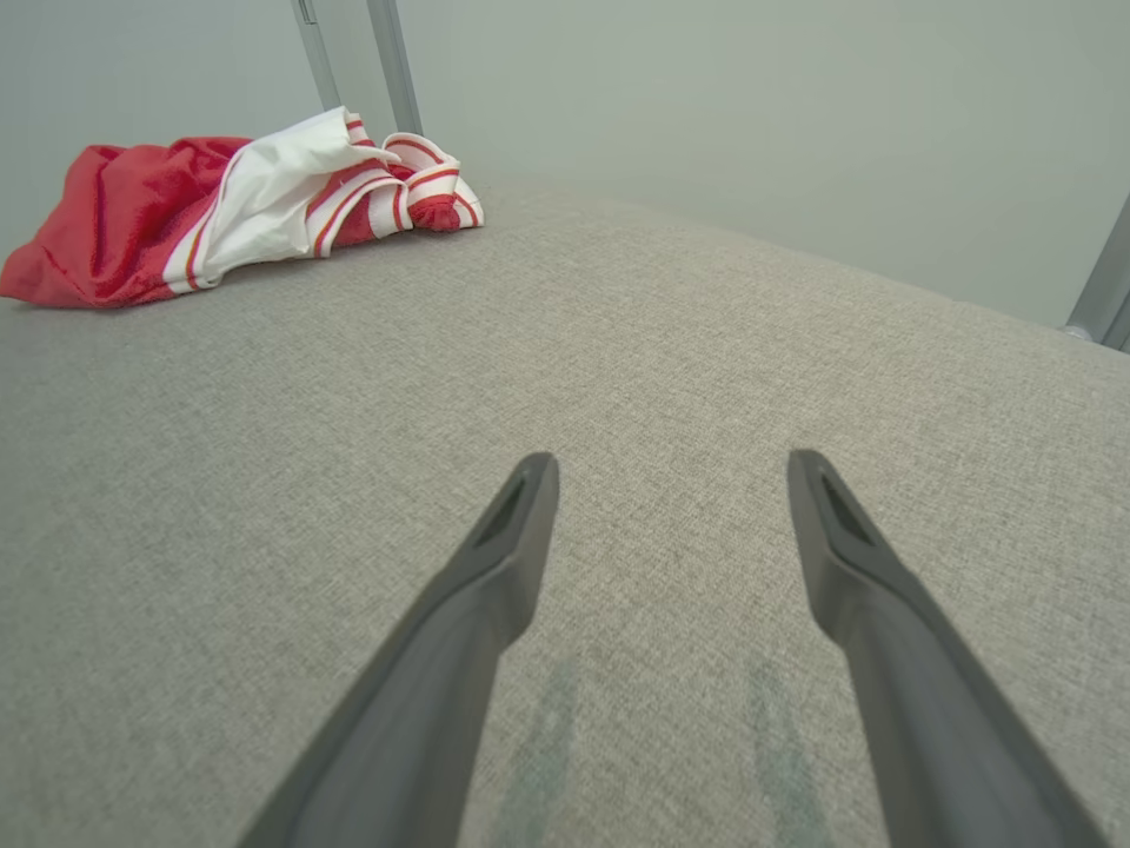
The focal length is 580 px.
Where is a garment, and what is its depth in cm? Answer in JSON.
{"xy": [132, 212], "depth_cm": 27.7}
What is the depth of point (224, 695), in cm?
13.2
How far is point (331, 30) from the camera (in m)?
0.73
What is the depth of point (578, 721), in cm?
12.6
